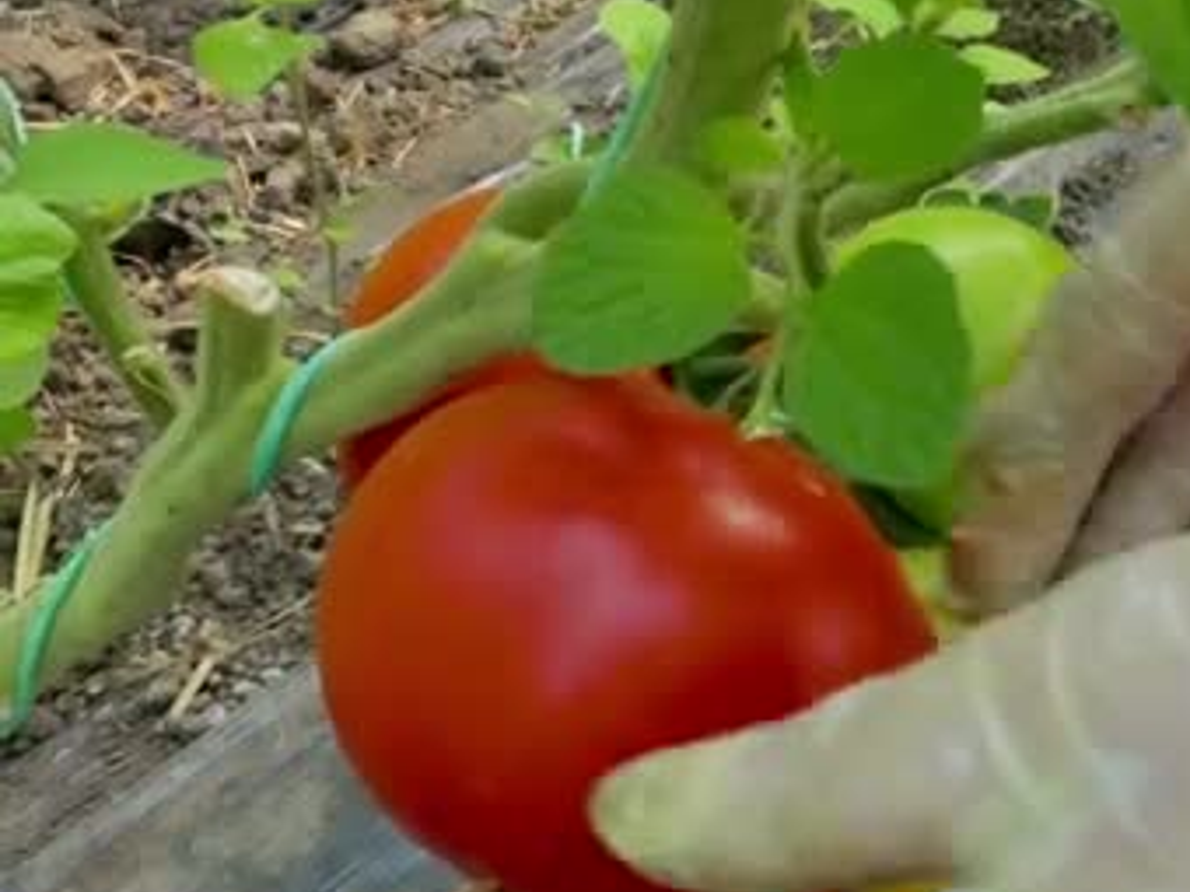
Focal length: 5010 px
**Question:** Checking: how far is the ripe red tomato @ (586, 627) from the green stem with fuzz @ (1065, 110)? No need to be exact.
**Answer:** 4 inches

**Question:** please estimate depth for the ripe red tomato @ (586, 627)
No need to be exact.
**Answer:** 27 inches

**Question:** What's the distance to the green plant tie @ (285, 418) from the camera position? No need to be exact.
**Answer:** 29 inches

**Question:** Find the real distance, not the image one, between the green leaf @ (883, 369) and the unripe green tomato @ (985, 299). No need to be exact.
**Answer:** 5 inches

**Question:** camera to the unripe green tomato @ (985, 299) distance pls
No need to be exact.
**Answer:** 30 inches

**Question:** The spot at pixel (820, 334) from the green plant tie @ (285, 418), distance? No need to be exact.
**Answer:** 5 inches

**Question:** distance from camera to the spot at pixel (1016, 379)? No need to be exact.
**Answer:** 30 inches

